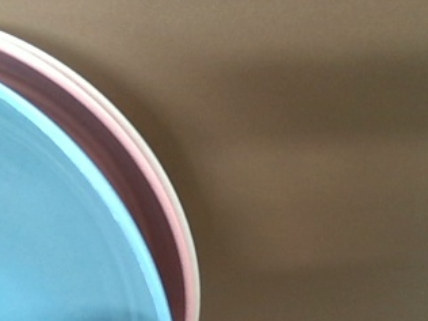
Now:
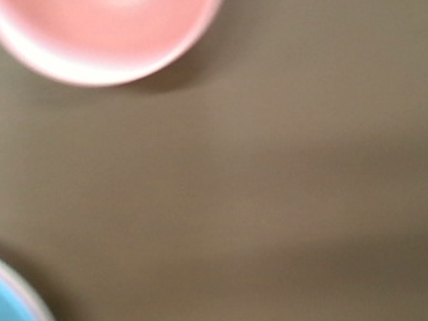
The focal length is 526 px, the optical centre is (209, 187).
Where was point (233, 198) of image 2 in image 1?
out of view
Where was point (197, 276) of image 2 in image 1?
[425, 145]
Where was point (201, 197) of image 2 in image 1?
out of view
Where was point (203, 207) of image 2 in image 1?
out of view
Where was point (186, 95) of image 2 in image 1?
out of view
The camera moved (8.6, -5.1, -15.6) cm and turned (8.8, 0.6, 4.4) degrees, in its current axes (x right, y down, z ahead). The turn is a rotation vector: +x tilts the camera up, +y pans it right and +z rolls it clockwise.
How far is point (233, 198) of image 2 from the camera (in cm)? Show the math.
Match in image 1: out of view, so can't triangulate
Estimated depth ~ 34.0 cm
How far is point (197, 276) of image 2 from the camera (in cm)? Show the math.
Match in image 1: (425, 145)
Lens distortion: small
With the camera's turn undone = (425, 145) rotated by (-8.8, -0.6, -4.4) degrees = (417, 210)
Shift in x = 417 - 197 = 220 px
Pixels from centre = 417 - 209 = 208 px
Depth = (focal length * move right - pixels from centre * move ahead) / shift = (526 * 8.6 - 208 * (-15.6)) / 220 = (4523.6 - (-3244.8)) / 220 = 7768.4 / 220 = 35.3 cm
